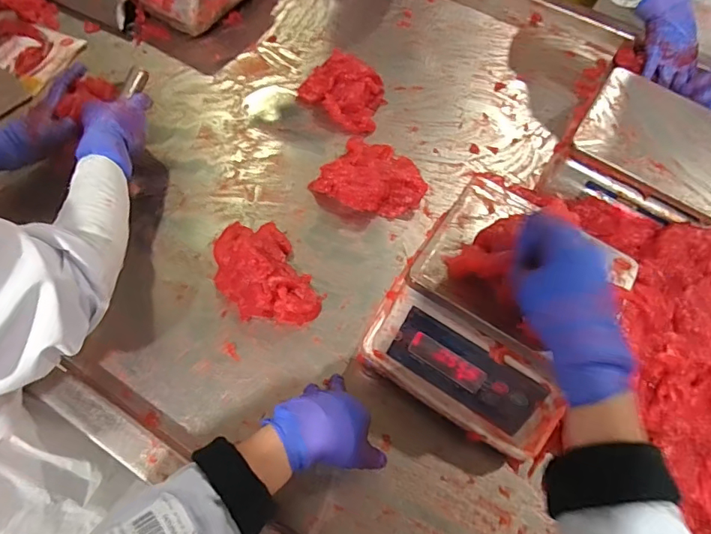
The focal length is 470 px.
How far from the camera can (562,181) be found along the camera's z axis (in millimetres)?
684

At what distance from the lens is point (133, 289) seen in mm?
622

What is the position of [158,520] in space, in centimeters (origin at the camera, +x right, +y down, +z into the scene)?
(-14.1, 18.2, 33.8)

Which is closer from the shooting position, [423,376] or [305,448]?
[305,448]

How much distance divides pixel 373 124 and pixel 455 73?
0.207 meters

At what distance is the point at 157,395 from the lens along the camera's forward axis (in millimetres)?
553

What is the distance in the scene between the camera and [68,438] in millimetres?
575

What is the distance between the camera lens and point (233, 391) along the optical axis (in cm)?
56.0

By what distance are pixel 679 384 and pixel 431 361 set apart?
29.3cm

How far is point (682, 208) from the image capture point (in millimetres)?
624

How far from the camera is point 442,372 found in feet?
1.721

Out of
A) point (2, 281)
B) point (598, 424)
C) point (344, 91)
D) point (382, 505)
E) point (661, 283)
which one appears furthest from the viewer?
point (344, 91)

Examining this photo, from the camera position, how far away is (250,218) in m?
0.684

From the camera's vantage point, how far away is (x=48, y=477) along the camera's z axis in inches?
21.78

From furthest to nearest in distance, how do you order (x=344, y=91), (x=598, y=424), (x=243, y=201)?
(x=344, y=91), (x=243, y=201), (x=598, y=424)

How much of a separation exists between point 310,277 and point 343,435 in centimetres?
26.1

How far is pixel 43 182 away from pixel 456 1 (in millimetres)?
818

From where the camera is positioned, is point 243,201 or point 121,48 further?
point 121,48

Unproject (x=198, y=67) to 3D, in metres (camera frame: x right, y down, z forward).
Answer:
(-0.282, -0.357, 0.844)

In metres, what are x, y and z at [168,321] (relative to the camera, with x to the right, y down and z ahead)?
(-0.240, 0.070, 0.602)

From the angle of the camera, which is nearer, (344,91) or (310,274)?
(310,274)

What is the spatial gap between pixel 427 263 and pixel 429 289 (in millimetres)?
29

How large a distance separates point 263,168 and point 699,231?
61.0 cm
